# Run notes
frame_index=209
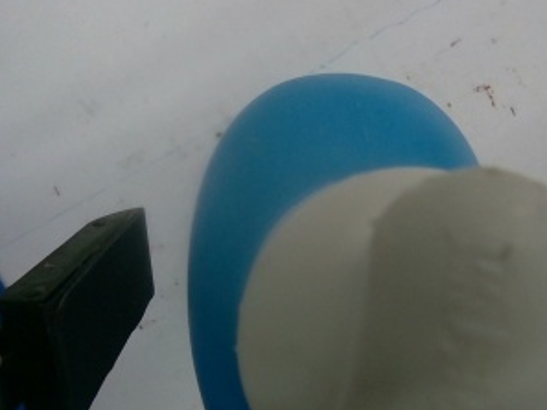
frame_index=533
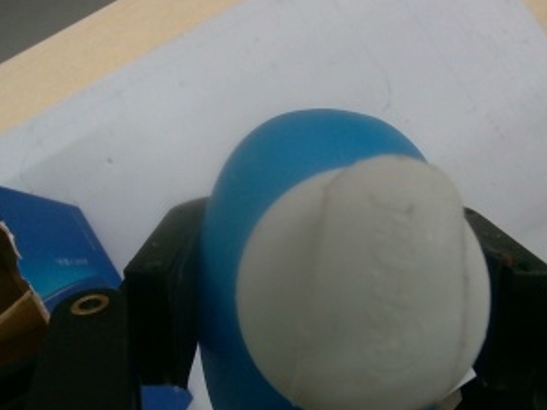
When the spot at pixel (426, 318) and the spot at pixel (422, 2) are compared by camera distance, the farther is the spot at pixel (422, 2).
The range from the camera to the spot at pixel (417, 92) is 18in.
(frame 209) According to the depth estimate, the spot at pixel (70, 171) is 9in from the camera.
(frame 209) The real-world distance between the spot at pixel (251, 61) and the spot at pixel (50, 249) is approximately 6in.
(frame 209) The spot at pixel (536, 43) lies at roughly 9in from the camera.
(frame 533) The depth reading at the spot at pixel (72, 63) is 19in.
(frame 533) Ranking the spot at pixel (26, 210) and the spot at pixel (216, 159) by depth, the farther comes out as the spot at pixel (216, 159).
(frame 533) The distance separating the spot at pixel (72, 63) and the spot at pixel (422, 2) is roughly 17in.
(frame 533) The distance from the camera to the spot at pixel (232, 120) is 18in.
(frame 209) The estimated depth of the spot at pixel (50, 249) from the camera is 9in.
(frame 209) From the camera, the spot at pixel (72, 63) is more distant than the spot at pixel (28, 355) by 6in.
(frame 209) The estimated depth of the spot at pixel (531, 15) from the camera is 9in.
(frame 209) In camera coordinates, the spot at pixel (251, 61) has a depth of 9in.
